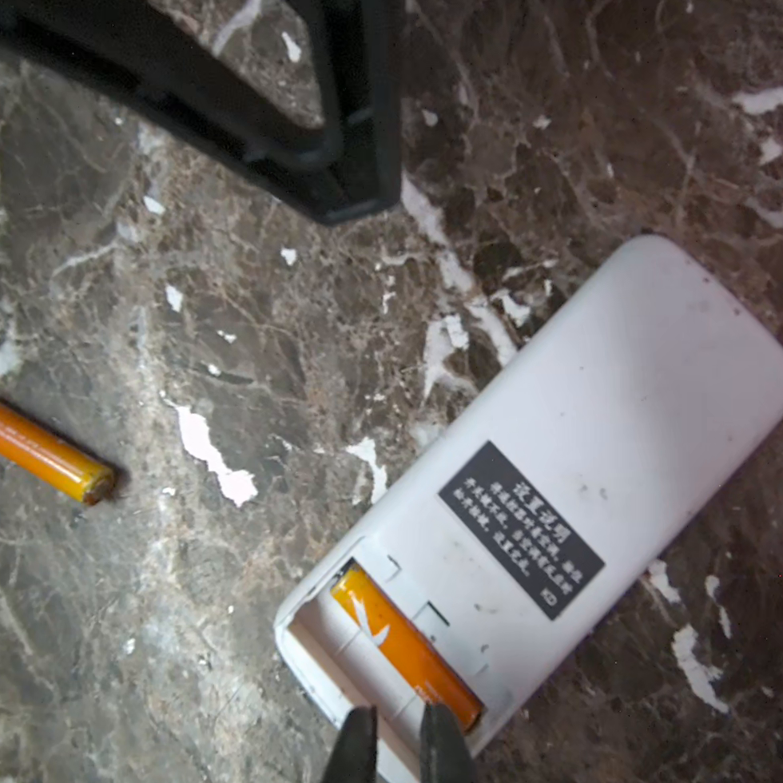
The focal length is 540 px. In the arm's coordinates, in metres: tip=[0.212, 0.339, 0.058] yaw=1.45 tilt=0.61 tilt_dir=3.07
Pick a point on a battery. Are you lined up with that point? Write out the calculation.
Battery: at (392, 632)
Where the gripper would land if lowered vertically: (393, 684)
Error right in the picture ≈ 0.000 m
Error up in the picture ≈ 0.011 m
Picture right, in the arm's axes = (cos(yaw), sin(yaw)) = (cos(1.45), sin(1.45)) = (0.121, 0.993)
Picture up, in the arm's axes = (-sin(yaw), cos(yaw)) = (-0.993, 0.121)
Move = error right × picture right + error up × picture up = 0.000 × (0.121, 0.993) + 0.011 × (-0.993, 0.121) = (-0.011, 0.001) m
New position = tip + move = (0.212, 0.339) + (-0.011, 0.001) = (0.201, 0.340) m
Length of the move = √((-0.011)² + 0.001²) = 0.011 m
Lined up (within 0.02 m)? 0.011 < 0.02, so yes
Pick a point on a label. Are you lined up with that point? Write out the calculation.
Label: at (536, 545)
Where the gripper would land if lowered vertically: (393, 684)
Error right in the picture ≈ 0.034 m
Error up in the picture ≈ 0.029 m
Picture right, in the arm's axes = (cos(yaw), sin(yaw)) = (cos(1.45), sin(1.45)) = (0.121, 0.993)
Picture up, in the arm's axes = (-sin(yaw), cos(yaw)) = (-0.993, 0.121)
Move = error right × picture right + error up × picture up = 0.034 × (0.121, 0.993) + 0.029 × (-0.993, 0.121) = (-0.025, 0.037) m
New position = tip + move = (0.212, 0.339) + (-0.025, 0.037) = (0.187, 0.376) m
Length of the move = √((-0.025)² + 0.037²) = 0.045 m
Lined up (within 0.02 m)? 0.045 ≥ 0.02, so no
